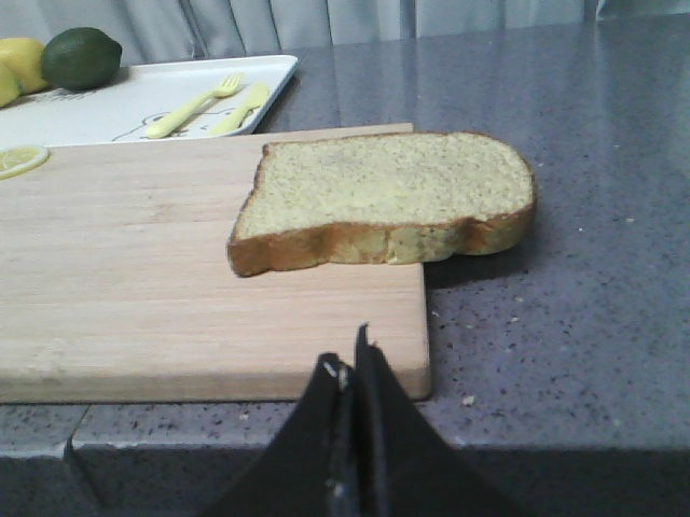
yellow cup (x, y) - yellow cup not found
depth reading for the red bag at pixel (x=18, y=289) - not in this picture
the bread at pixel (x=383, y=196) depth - 254 millimeters
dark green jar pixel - not in the image
